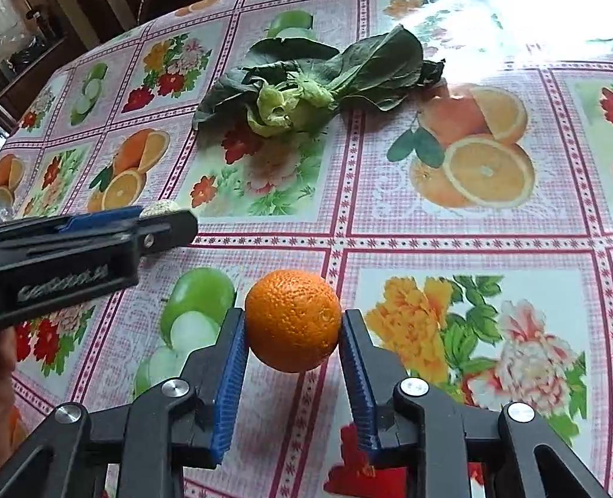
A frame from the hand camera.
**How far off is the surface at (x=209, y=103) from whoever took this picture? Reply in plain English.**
Seen from the camera, the surface at (x=209, y=103) lies at a depth of 258 mm.

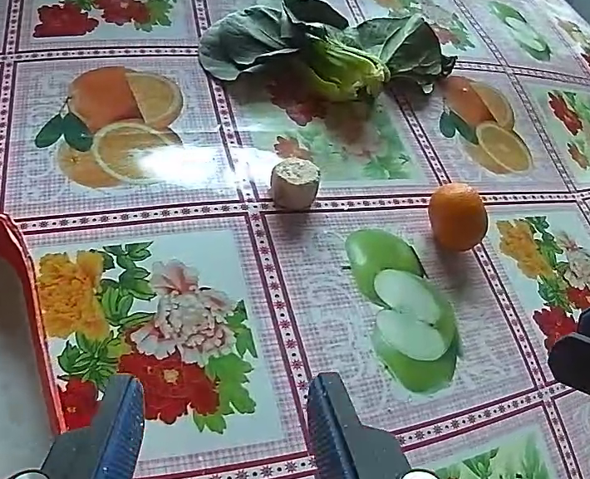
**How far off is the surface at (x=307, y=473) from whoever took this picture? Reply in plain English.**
Seen from the camera, the surface at (x=307, y=473) lies at a depth of 177 mm.

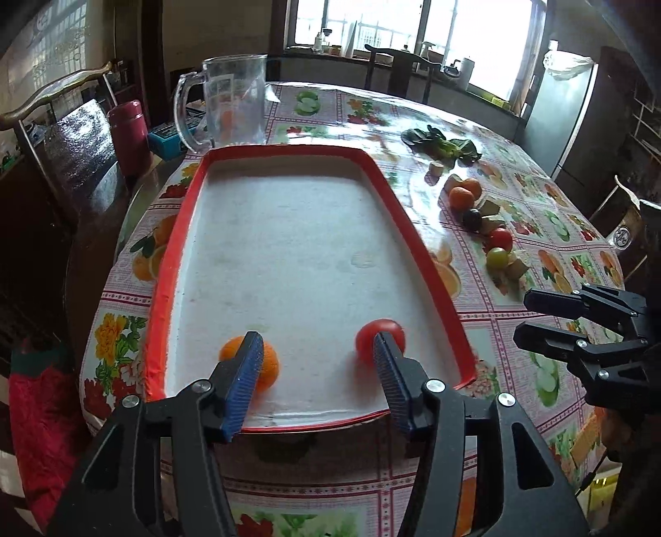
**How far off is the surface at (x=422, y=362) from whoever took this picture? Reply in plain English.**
Seen from the camera, the surface at (x=422, y=362) lies at a depth of 167 mm.

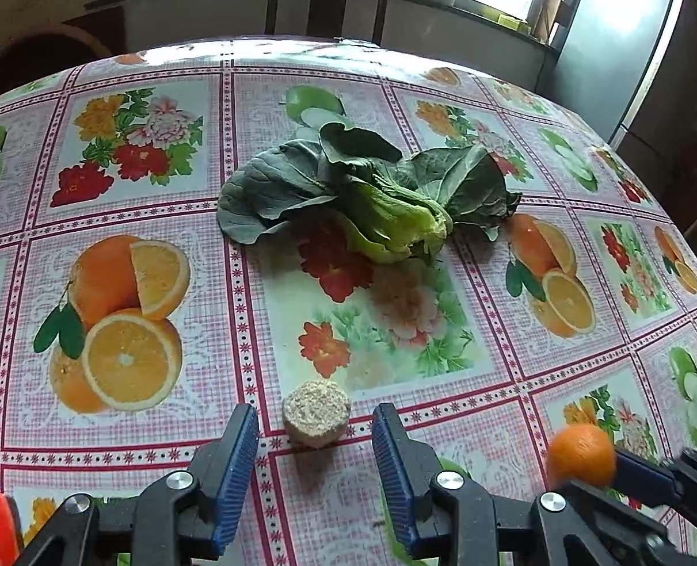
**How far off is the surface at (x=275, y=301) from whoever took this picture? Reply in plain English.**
Seen from the camera, the surface at (x=275, y=301) lies at a depth of 154 mm.

